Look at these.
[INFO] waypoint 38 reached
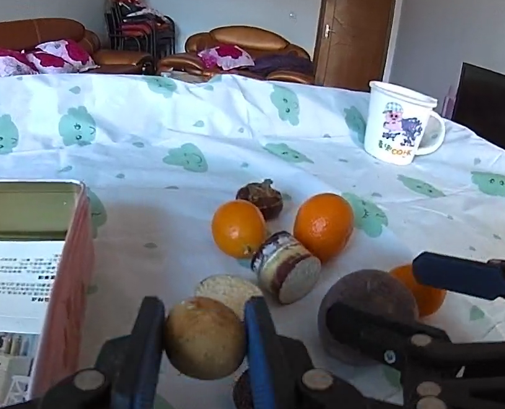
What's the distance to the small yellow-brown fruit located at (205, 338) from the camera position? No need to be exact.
About 0.10 meters
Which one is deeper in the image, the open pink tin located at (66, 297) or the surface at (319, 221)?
The surface at (319, 221)
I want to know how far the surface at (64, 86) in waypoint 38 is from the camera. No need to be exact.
About 0.40 meters
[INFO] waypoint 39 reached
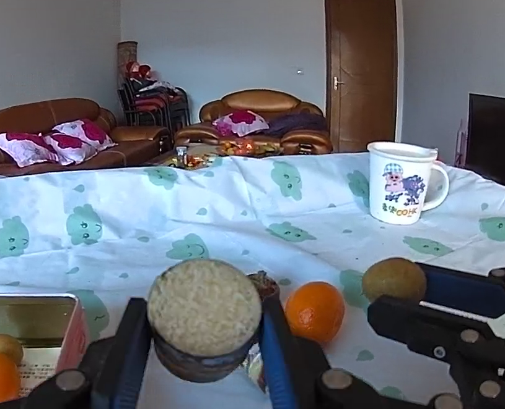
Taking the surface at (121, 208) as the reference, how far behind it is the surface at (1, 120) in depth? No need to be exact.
About 1.92 meters
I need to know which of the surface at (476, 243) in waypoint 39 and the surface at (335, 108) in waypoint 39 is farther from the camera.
The surface at (335, 108) in waypoint 39
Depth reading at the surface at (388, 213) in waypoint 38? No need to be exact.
About 0.34 meters
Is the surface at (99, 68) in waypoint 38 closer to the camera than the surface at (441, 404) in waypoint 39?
No
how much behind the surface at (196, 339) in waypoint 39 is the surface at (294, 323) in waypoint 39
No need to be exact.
About 0.14 meters
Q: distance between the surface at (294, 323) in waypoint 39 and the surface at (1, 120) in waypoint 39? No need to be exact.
About 2.95 meters
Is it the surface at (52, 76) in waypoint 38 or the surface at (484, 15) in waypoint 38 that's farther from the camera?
The surface at (484, 15) in waypoint 38
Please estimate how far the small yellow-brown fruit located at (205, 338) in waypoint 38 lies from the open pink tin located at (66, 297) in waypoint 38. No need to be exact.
About 0.07 meters
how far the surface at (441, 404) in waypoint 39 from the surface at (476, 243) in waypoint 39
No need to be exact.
About 0.42 meters
